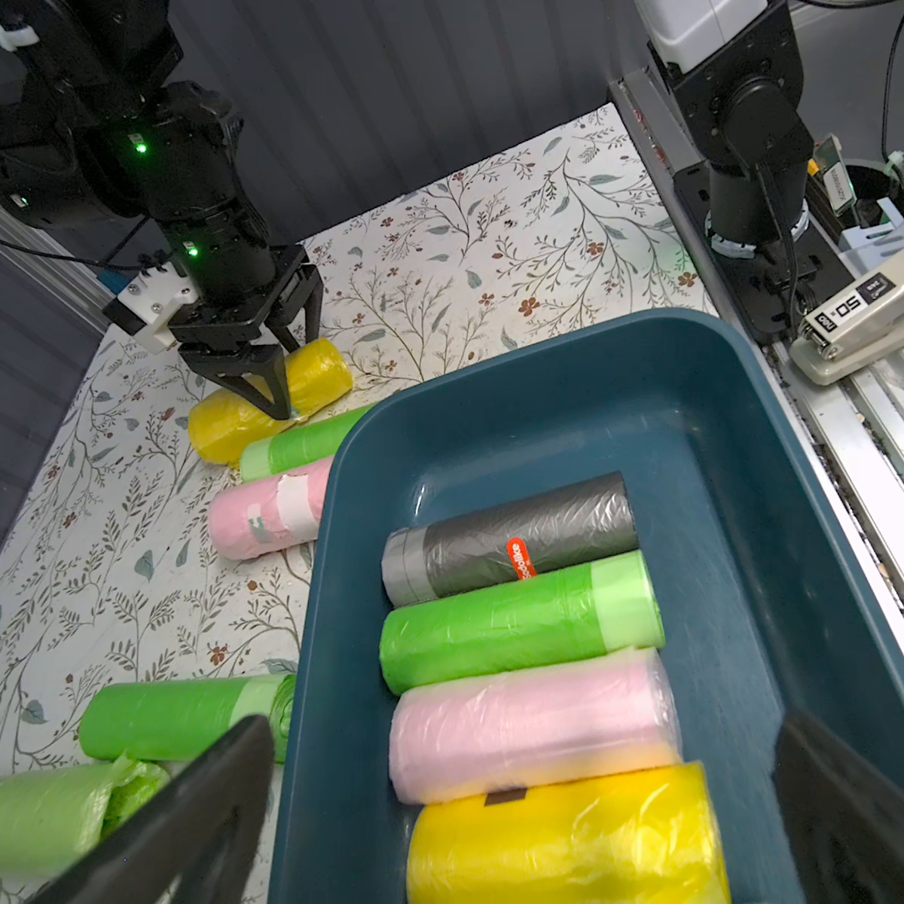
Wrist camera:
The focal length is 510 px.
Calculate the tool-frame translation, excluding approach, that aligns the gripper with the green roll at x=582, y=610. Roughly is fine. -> Right by 3 cm; down by 9 cm
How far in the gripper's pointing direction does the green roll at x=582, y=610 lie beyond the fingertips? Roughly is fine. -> 12 cm
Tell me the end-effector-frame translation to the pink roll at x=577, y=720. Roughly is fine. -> Right by 2 cm; down by 10 cm; forward by 8 cm
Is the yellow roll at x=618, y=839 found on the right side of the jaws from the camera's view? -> Yep
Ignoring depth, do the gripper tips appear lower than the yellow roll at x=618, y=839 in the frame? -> Nope
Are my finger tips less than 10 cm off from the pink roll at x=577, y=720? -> Nope
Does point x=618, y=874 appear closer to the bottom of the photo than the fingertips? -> Yep
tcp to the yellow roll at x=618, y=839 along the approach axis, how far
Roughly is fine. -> 5 cm
